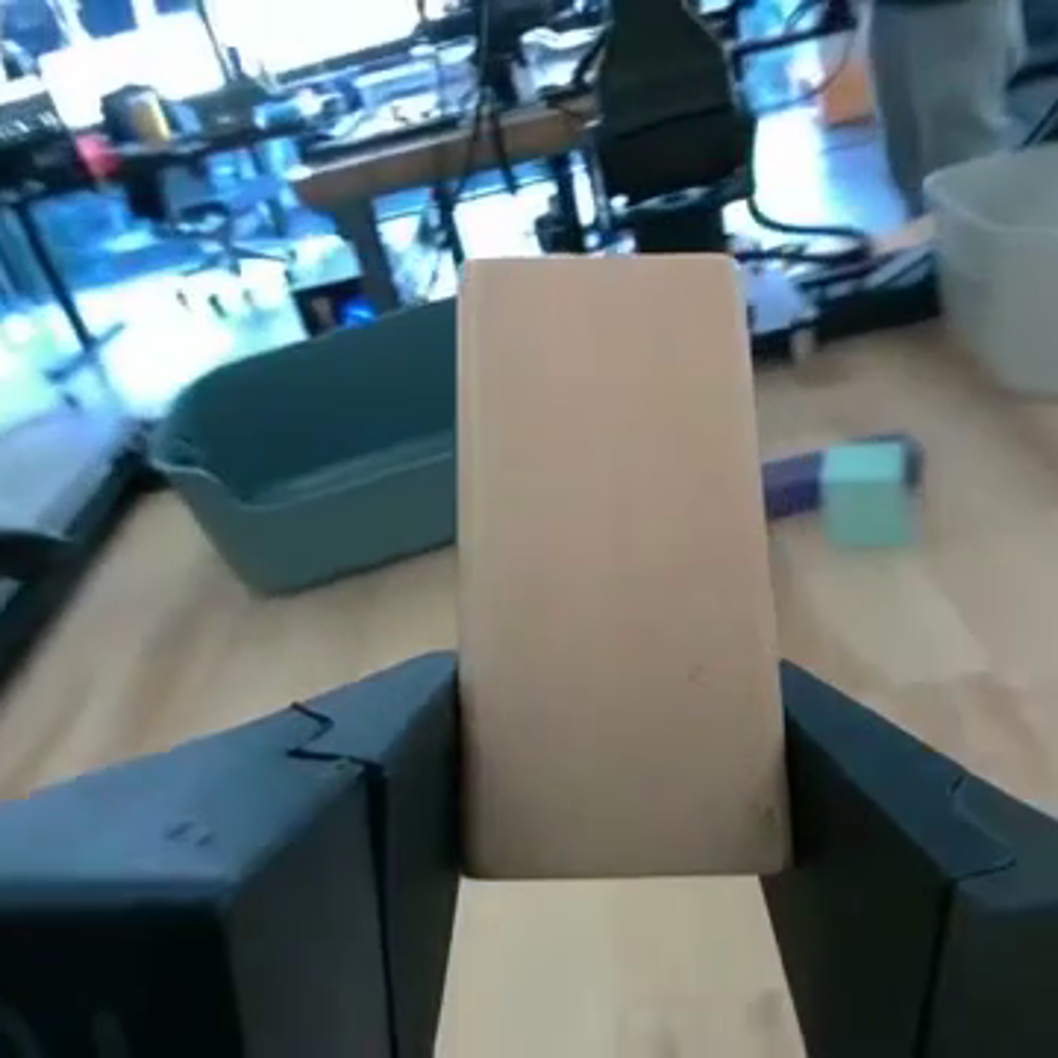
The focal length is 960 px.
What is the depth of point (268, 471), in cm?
53.5
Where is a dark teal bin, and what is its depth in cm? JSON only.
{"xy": [307, 439], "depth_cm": 53.6}
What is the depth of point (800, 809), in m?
0.084
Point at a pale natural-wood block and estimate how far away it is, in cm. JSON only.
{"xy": [621, 656], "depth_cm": 8.8}
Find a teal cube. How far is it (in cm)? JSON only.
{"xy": [868, 515], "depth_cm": 37.4}
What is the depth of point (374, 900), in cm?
6.4
